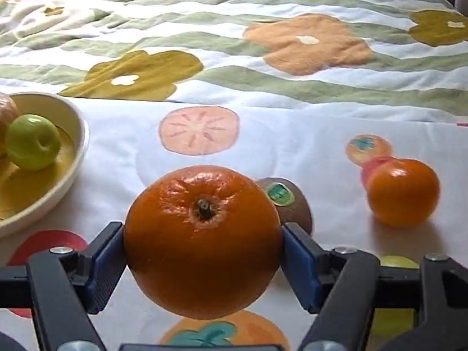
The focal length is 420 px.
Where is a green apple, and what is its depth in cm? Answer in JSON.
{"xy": [33, 139], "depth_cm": 35.8}
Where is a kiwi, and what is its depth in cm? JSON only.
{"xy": [292, 208], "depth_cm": 29.7}
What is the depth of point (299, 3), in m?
1.060
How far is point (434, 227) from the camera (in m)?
0.306
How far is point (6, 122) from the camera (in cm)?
37.7
